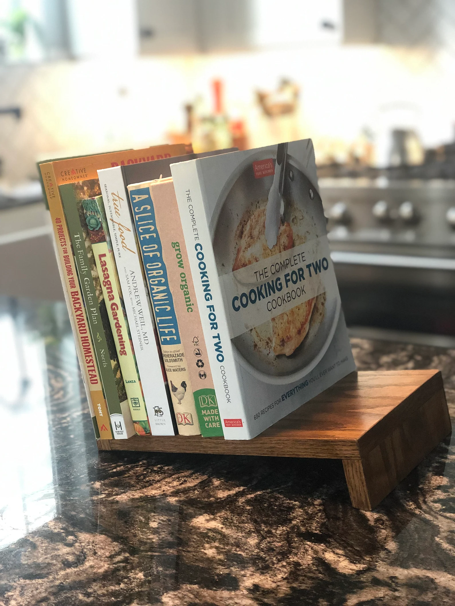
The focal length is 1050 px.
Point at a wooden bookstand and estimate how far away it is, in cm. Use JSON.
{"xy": [343, 431], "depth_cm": 91.8}
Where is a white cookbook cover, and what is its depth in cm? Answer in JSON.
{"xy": [263, 280], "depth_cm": 97.4}
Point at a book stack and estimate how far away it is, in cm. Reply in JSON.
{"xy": [197, 287], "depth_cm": 94.3}
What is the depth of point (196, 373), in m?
0.98
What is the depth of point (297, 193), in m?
1.03
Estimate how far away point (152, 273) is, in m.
0.98
